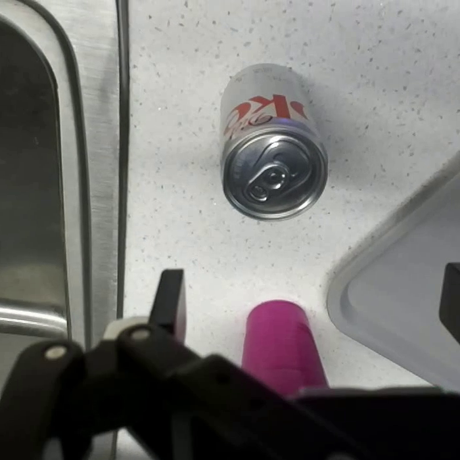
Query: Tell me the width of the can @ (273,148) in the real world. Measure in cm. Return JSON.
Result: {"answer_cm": 4.8}
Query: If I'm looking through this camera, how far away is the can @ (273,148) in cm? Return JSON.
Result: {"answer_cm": 22.9}
